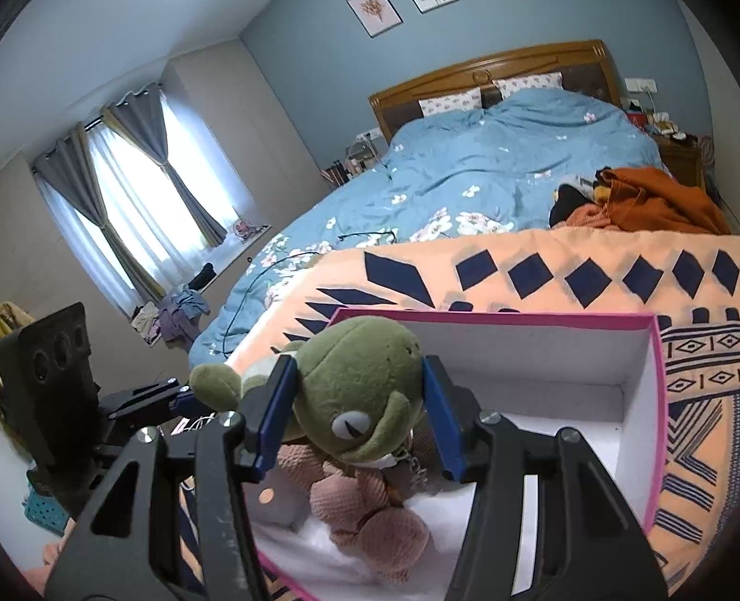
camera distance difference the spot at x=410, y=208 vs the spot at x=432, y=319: 700 mm
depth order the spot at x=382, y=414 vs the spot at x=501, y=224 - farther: the spot at x=501, y=224
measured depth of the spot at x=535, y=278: 326 mm
